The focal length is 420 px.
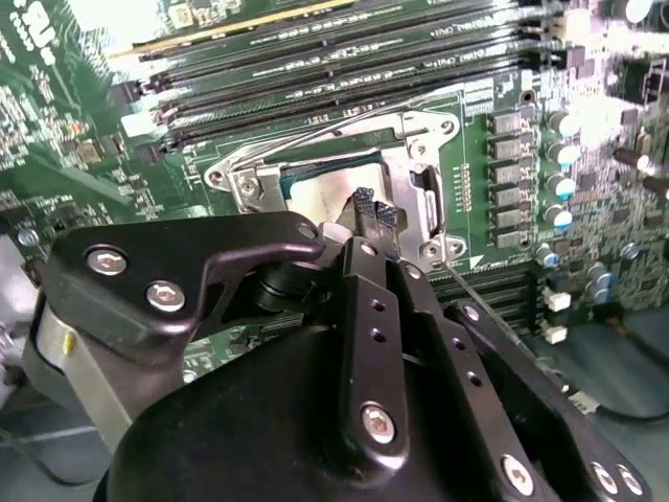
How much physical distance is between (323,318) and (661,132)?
0.17 m

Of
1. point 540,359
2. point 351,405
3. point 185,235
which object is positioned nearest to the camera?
point 351,405

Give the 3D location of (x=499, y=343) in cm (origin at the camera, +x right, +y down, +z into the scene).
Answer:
(4.4, 2.5, 10.9)

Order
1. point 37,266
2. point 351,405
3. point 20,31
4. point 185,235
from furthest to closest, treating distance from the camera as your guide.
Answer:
1. point 37,266
2. point 20,31
3. point 185,235
4. point 351,405

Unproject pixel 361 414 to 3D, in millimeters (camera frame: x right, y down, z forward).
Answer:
(4, 25, 62)

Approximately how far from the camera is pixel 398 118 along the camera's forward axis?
15.9cm

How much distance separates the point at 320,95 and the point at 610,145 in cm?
12.1

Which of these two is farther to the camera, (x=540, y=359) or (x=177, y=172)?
(x=540, y=359)

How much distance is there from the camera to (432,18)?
14.1cm

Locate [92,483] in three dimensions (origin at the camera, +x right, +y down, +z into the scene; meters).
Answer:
(-0.115, 0.112, 0.196)

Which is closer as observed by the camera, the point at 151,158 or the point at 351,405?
the point at 351,405

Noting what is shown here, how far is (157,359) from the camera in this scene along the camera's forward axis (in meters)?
0.07

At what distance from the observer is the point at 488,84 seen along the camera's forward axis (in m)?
0.15

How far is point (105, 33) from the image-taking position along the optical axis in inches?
5.56

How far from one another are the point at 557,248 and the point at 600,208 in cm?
2.5

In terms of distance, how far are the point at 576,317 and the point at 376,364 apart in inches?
7.30

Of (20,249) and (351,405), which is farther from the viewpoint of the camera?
(20,249)

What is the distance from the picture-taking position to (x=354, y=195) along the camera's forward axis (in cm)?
15.5

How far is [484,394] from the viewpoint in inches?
3.12

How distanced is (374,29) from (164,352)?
4.96 inches

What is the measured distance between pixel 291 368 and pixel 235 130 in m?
0.11

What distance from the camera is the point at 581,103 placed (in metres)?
0.16

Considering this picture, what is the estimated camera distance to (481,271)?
0.20 m
